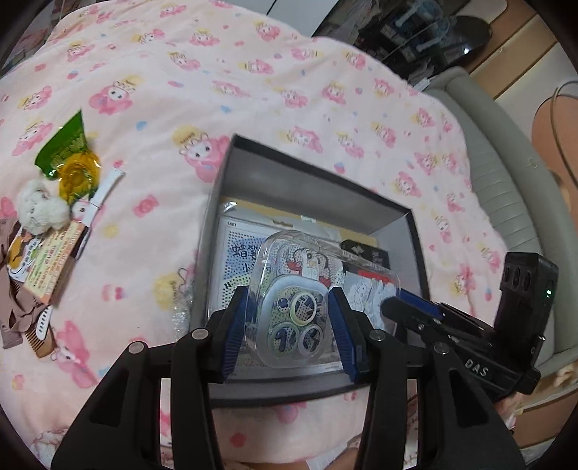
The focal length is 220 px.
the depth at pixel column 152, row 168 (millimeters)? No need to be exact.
245 millimetres.

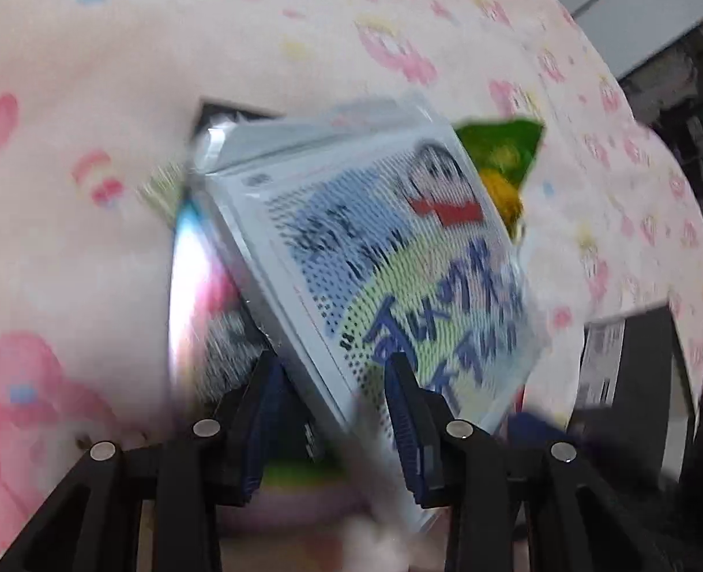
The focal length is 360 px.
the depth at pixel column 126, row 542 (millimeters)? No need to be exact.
49 millimetres.

